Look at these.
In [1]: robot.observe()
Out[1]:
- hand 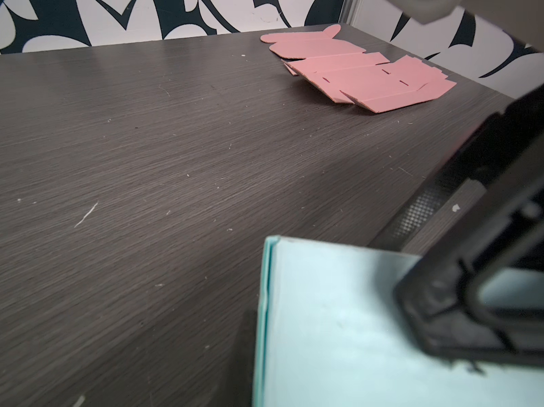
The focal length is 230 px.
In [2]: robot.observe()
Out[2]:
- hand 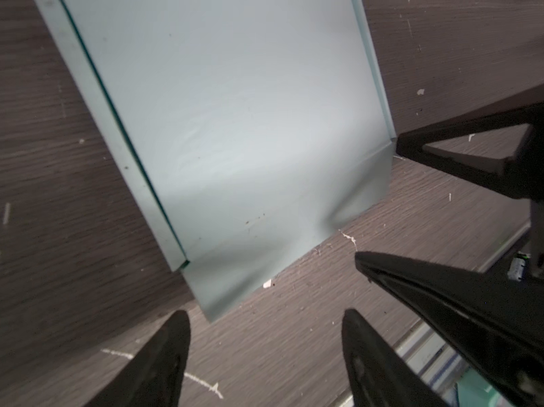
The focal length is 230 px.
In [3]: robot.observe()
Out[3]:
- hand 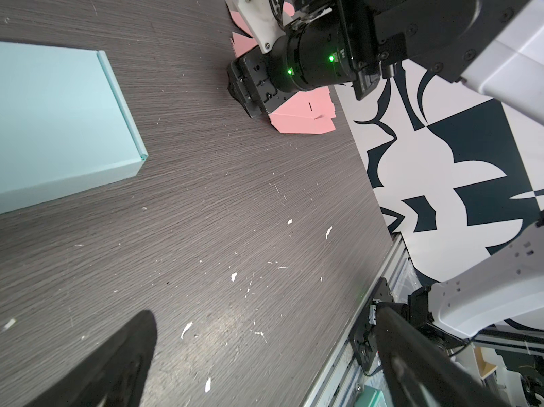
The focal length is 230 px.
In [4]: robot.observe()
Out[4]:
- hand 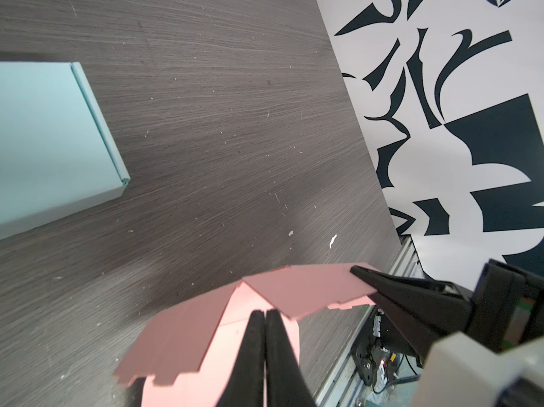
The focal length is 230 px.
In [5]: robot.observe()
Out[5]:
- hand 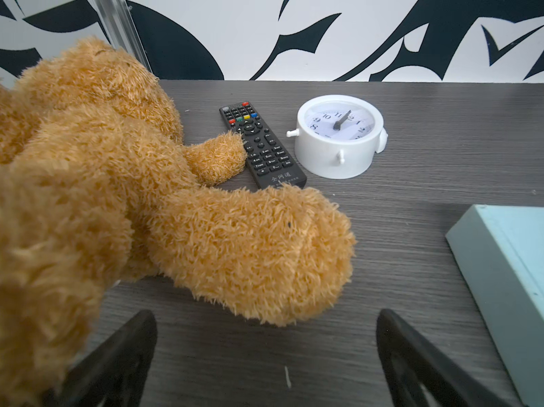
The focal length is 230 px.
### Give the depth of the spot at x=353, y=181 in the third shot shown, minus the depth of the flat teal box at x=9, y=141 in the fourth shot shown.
17.2 inches

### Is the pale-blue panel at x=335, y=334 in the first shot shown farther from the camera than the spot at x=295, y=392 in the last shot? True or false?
false

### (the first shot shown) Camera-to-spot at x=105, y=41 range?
15.2 inches

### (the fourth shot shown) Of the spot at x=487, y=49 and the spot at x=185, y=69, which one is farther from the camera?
the spot at x=487, y=49

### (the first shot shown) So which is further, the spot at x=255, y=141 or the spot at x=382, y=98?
the spot at x=382, y=98

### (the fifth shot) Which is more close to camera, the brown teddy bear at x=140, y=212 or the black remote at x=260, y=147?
the brown teddy bear

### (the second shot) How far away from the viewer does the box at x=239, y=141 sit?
4.0 inches

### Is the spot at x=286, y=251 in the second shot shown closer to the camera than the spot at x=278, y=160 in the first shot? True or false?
true

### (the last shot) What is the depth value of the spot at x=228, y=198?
5.0 inches

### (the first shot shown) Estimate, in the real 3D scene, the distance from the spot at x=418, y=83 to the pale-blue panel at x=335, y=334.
19.0 inches

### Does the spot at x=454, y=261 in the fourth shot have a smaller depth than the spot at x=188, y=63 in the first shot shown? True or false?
false

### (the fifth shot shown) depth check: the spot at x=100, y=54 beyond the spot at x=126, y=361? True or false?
true

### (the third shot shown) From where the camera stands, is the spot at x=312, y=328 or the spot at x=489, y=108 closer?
the spot at x=312, y=328

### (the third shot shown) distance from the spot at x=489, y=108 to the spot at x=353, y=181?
12.5 inches

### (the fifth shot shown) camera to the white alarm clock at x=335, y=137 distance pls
9.0 inches

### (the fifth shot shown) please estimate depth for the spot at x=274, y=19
13.9 inches

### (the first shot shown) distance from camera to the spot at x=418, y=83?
16.3 inches

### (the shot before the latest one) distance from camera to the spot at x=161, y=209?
9.5 inches

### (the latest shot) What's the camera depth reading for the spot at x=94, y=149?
5.3 inches

